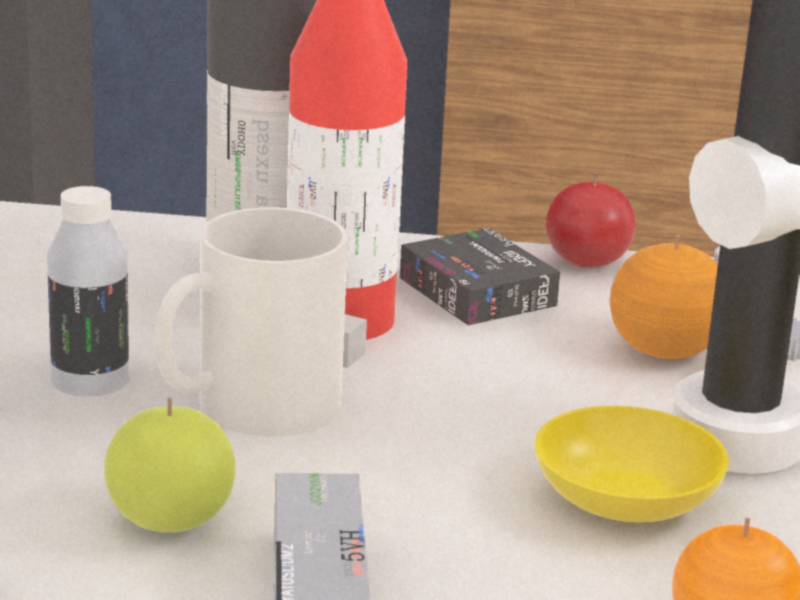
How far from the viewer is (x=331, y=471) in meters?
1.087

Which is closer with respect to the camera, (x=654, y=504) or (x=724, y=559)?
(x=724, y=559)

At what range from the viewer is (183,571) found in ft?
3.221

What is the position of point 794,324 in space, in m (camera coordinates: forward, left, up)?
(1.271, -0.270, -0.017)

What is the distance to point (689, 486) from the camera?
3.525 ft

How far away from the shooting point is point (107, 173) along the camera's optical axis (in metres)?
3.373

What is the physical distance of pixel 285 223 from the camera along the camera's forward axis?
1.158m

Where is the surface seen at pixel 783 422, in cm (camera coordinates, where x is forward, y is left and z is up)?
(109.6, -22.6, -7.2)

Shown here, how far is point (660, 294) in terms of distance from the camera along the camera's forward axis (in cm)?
120.5

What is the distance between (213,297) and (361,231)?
15.0 cm

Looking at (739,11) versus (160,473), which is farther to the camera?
(739,11)

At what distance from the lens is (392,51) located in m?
1.188

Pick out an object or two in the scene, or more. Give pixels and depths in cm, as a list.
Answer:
- bowl [630,462]: 110.1 cm
- bottle [88,297]: 113.2 cm

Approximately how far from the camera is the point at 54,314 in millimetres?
1146

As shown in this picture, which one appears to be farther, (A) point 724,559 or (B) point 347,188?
(B) point 347,188

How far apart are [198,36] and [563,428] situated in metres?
2.313

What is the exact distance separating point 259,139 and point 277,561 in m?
0.409

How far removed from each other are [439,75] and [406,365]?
2.232 metres
